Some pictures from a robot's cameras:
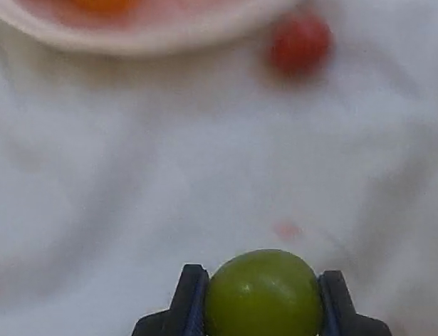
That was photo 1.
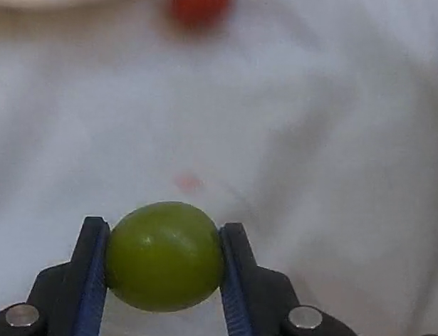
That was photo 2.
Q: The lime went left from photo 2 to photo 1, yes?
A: no
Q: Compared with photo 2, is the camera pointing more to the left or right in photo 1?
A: left
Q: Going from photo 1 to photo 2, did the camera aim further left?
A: no
